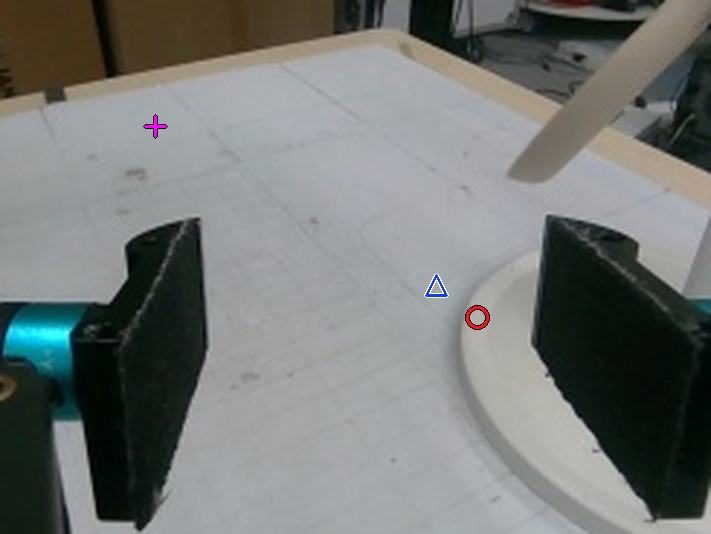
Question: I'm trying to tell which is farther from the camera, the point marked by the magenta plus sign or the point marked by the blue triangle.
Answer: The point marked by the magenta plus sign

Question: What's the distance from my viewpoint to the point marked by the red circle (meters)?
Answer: 0.342 m

